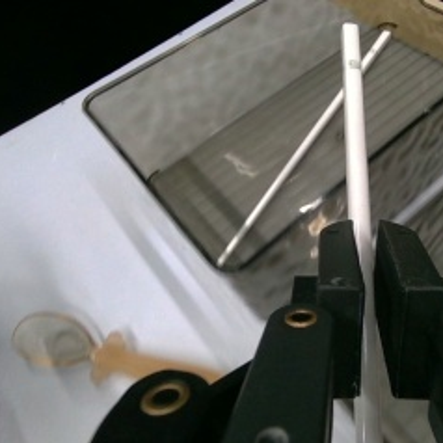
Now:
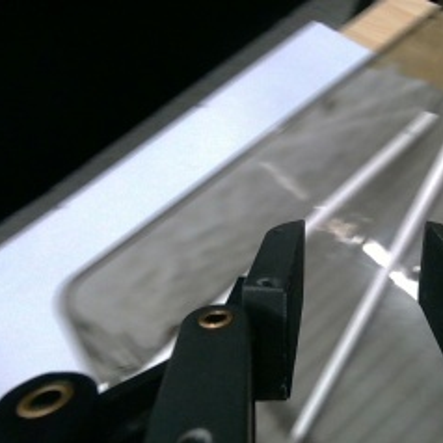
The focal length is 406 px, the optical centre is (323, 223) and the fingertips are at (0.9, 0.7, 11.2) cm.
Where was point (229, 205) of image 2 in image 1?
[202, 72]
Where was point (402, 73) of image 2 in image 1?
[334, 2]
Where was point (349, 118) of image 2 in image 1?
[292, 23]
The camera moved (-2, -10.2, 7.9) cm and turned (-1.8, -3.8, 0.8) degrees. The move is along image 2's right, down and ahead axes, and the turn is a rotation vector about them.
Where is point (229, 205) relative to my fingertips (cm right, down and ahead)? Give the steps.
In image 1: (202, 72)
Lens distortion: small
Without the rotation = (202, 72) rotated by (1.8, 3.8, -0.8) degrees = (227, 62)
Disparity in y = 62 − 205 = -143 px
Pixels from centre = 62 − 223 = -161 px
Depth = (focal length × move down − pixels from centre × move ahead) ÷ disparity = (406 × (-10.2) − (-161) × 7.9) ÷ (-143) = (-4141.2 − (-1271.9)) ÷ (-143) = -2869.3 ÷ (-143) = 20.1 cm
Right of the camera = (x − centre x) × depth ÷ focal length = (229 − 323) × 20.1 ÷ 406 = -4.7 cm
Down from the camera = (y − centre y) × depth ÷ focal length = (205 − 223) × 20.1 ÷ 406 = -0.9 cm
From the fingertips = (right, down, depth) − fingertips = (-4.7, -0.9, 20.1) − (0.9, 0.7, 11.2) = (-5.6, -1.6, 8.9) cm
Would closing now pinch that exact spot? no
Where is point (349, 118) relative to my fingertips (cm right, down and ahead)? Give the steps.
In image 1: (292, 23)
Lens distortion: small
Without the rotation = (292, 23) rotated by (1.8, 3.8, -0.8) degrees = (316, 8)
Disparity in y = 8 − 118 = -110 px
Pixels from centre = 8 − 223 = -215 px
Depth = (focal length × move down − pixels from centre × move ahead) ÷ disparity = (406 × (-10.2) − (-215) × 7.9) ÷ (-110) = (-4141.2 − (-1698.5)) ÷ (-110) = -2442.7 ÷ (-110) = 22.2 cm
Right of the camera = (x − centre x) × depth ÷ focal length = (349 − 323) × 22.2 ÷ 406 = 1.4 cm
Down from the camera = (y − centre y) × depth ÷ focal length = (118 − 223) × 22.2 ÷ 406 = -5.7 cm
From the fingertips = (right, down, depth) − fingertips = (1.4, -5.7, 22.2) − (0.9, 0.7, 11.2) = (0.5, -6.4, 11.0) cm
Would closing now pinch that exact spot? no
